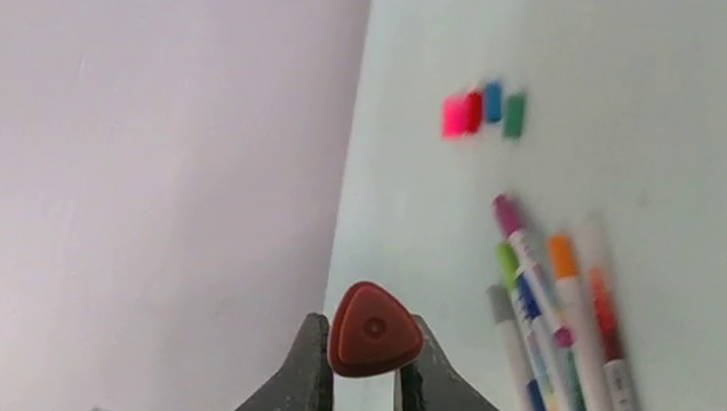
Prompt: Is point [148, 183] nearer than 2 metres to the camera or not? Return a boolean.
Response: True

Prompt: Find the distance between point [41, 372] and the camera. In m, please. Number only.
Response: 0.859

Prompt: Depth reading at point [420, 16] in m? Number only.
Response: 0.705

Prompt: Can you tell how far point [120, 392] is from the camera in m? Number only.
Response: 0.892

